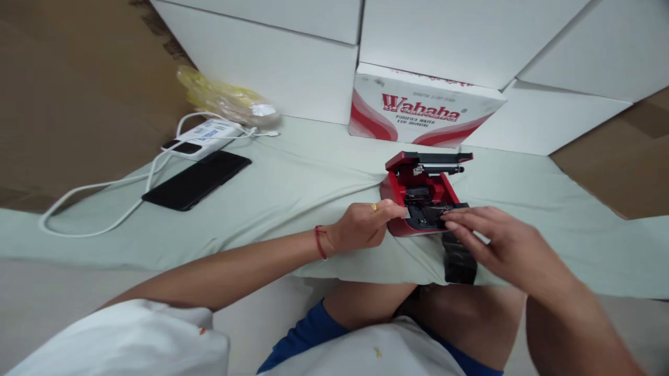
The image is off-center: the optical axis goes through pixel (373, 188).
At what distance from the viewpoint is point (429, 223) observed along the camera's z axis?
0.25 meters

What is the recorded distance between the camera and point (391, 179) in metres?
0.30

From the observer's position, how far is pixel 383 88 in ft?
1.12

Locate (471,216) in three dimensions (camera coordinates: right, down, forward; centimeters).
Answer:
(12.0, 4.6, 20.2)

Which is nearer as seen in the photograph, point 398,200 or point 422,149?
point 398,200

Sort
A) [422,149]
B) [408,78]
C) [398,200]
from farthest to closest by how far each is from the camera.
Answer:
[422,149] → [408,78] → [398,200]

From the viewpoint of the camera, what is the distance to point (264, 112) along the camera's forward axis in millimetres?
367

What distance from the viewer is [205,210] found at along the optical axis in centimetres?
29.0

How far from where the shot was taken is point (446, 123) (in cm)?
42.1

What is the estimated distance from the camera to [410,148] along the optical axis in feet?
1.53

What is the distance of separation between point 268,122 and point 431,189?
44.9cm

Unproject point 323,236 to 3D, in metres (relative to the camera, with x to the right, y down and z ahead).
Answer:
(-0.075, 0.097, 0.248)

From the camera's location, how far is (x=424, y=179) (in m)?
0.35

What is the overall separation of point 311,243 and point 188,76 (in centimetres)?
49.4

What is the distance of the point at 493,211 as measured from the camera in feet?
0.69

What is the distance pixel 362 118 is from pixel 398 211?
0.35m

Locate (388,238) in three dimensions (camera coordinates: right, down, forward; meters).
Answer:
(0.029, 0.125, 0.312)

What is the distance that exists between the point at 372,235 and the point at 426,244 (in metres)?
0.15

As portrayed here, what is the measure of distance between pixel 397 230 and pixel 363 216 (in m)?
0.13

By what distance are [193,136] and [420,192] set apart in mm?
491

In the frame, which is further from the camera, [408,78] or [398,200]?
[408,78]

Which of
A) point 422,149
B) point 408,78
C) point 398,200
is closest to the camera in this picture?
point 398,200
